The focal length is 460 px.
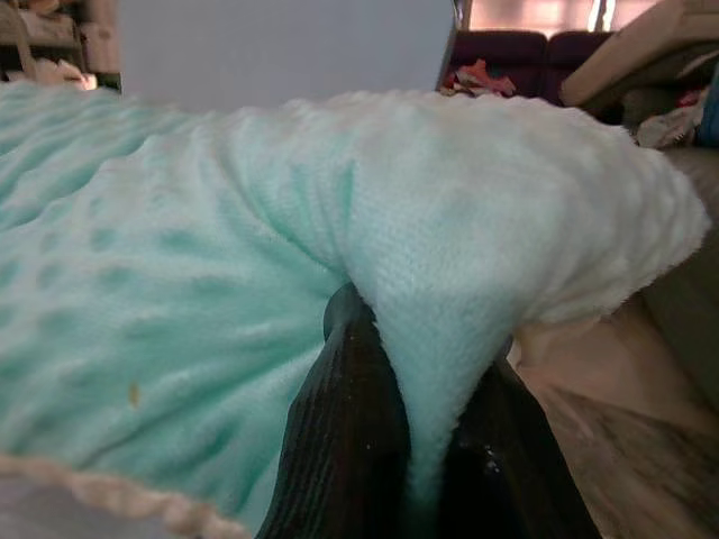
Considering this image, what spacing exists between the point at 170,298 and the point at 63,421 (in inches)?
1.34

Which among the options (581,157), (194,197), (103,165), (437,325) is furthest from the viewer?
(103,165)

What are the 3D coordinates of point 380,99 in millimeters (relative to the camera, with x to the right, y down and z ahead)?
(5, -42, 112)

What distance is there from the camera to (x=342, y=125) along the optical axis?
10.4 centimetres

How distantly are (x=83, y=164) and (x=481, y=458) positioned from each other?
142mm

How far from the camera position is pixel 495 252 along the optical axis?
66 millimetres

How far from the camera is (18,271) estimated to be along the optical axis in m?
0.11

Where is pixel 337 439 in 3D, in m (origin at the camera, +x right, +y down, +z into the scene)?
(-0.003, 0.021, 0.056)

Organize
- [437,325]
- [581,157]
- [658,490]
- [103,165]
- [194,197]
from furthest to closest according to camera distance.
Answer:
[658,490] → [103,165] → [194,197] → [581,157] → [437,325]

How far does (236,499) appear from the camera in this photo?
0.10 m

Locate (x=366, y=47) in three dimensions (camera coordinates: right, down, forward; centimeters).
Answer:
(0.8, -21.5, 44.3)

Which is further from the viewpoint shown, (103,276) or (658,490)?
(658,490)

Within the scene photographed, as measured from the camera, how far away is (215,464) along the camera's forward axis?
97 mm

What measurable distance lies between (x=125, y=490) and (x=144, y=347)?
2.9cm

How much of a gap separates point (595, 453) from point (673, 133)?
0.93 metres

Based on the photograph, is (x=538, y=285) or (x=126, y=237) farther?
(x=126, y=237)

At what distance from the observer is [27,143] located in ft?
0.49

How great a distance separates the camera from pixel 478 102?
4.44 inches

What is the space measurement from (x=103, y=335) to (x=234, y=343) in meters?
0.03

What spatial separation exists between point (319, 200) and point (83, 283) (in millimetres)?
61

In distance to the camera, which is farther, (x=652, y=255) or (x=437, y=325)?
(x=652, y=255)

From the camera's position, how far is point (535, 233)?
0.07 meters

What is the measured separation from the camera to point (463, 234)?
67mm
